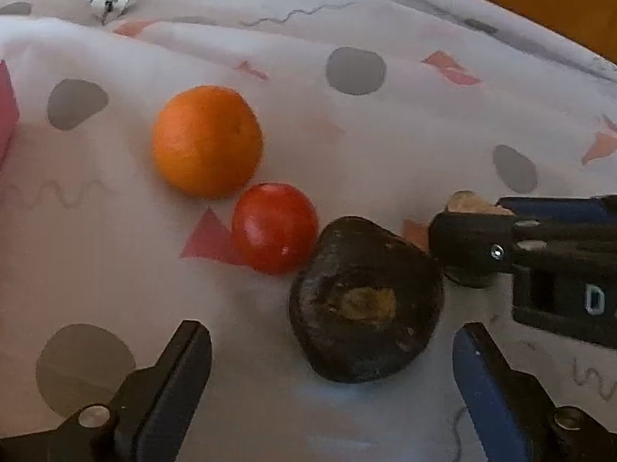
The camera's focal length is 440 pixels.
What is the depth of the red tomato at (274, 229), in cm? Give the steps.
True span: about 3.0 cm
Edge pixels: (274, 183), (274, 275)
Apparent span = 275 - 183 = 92 px
Depth = focal length * true span / apparent span = 440 * 3.0 / 92 = 14.3 cm
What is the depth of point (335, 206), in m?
0.175
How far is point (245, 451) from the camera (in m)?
0.106
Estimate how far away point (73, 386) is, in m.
0.102
